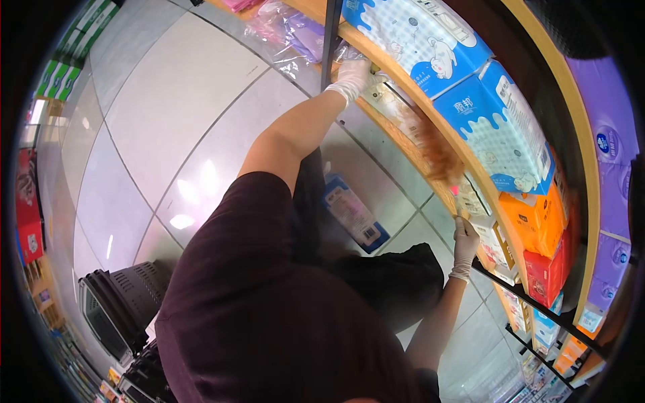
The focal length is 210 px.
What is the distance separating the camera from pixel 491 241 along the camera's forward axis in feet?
1.87

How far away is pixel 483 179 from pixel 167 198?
3.525ft

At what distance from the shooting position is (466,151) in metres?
0.35

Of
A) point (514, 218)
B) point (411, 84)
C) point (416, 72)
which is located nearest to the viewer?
point (416, 72)

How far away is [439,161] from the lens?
0.41 meters

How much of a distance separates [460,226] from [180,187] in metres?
0.95

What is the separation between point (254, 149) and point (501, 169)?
1.445ft

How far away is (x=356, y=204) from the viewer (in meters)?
0.59

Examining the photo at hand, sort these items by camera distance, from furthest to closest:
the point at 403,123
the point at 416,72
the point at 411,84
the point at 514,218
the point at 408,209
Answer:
the point at 408,209 > the point at 403,123 > the point at 514,218 > the point at 411,84 > the point at 416,72

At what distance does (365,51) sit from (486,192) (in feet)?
1.33

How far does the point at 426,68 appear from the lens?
268 millimetres

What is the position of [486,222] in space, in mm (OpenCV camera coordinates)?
(529, 56, 547)

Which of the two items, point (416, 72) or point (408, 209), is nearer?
point (416, 72)

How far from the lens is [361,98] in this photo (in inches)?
21.93

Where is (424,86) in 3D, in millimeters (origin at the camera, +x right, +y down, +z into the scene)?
(180, -225, 311)

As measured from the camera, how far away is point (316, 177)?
1.347 ft

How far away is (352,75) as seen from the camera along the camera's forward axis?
0.37 metres

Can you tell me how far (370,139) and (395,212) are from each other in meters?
0.28

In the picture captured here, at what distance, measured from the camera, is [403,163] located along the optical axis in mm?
729

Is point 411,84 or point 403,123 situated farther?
point 403,123

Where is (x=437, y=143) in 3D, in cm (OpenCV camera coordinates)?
(24.3, -13.8, 40.0)

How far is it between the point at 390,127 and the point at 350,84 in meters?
0.26
